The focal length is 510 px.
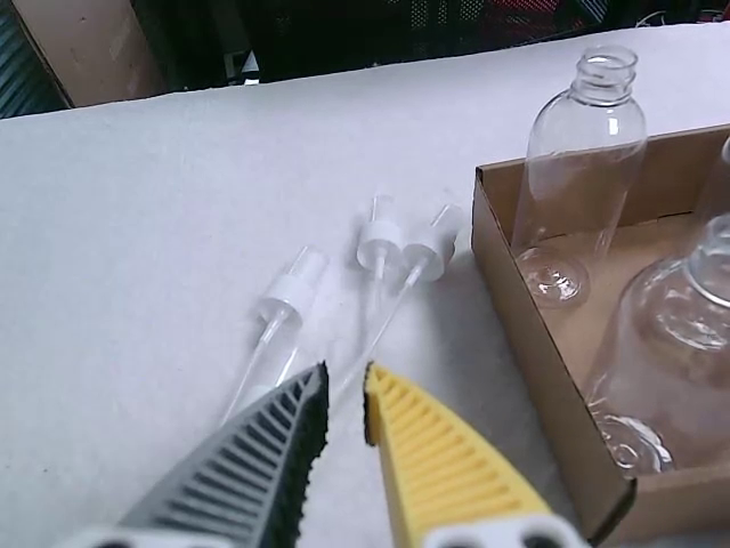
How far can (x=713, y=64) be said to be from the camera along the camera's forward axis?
0.39m

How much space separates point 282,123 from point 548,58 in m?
0.23

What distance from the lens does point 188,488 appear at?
8.5 centimetres

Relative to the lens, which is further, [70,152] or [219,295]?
[70,152]

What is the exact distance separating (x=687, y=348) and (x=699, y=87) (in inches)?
12.62

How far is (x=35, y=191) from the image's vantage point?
1.167ft

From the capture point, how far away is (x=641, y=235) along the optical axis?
0.27 m

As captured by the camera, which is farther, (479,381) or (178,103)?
(178,103)

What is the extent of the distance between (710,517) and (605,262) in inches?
5.04

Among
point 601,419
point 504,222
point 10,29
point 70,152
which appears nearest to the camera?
point 601,419

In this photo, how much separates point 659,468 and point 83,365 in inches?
9.92

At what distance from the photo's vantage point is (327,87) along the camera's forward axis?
431mm

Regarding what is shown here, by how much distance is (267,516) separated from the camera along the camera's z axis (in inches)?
3.18

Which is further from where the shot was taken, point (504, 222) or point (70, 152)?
point (70, 152)

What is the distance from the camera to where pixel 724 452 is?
193 mm

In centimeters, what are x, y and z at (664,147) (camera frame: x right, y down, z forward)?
(14.7, -6.3, 25.5)

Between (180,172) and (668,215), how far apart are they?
1.006ft

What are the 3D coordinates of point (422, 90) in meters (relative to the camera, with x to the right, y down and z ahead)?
(0.045, -0.147, 0.410)

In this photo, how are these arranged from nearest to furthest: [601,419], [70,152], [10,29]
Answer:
[601,419]
[70,152]
[10,29]

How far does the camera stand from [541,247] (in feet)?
0.78

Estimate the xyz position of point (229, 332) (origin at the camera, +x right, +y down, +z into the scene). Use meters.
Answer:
(-0.068, 0.028, 0.255)

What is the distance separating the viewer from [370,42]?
0.61 metres

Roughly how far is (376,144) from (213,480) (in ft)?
1.00
